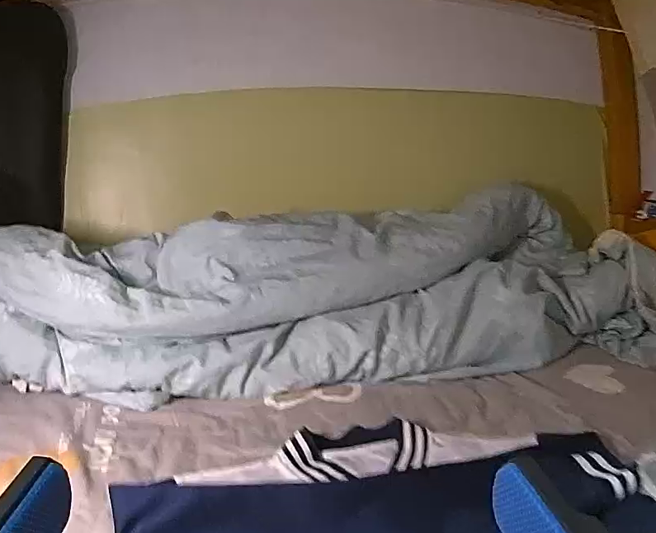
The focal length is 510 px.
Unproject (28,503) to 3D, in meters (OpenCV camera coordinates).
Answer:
(-0.059, 0.046, 0.079)

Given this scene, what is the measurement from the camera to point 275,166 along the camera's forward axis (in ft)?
3.769

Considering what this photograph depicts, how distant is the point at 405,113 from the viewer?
1.202 m

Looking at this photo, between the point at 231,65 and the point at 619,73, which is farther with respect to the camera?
the point at 619,73

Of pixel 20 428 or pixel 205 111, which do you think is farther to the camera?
pixel 205 111

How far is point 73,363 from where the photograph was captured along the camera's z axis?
737 mm

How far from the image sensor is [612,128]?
1.307 metres

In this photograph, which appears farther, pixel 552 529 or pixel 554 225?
pixel 554 225

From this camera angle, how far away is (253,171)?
44.90 inches

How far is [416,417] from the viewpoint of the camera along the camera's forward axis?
0.694m

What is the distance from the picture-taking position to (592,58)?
4.264ft

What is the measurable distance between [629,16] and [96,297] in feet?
4.873

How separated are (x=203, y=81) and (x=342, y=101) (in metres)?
0.330

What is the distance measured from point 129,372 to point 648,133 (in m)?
1.478

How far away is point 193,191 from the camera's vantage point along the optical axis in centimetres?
111.7

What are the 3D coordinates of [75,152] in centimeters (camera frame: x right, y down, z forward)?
(-57.9, -27.8, 105.6)

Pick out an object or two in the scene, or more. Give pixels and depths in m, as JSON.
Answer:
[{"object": "crumpled pale blue duvet", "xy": [201, 300], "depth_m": 0.769}]

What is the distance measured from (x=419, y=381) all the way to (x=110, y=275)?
53.3cm
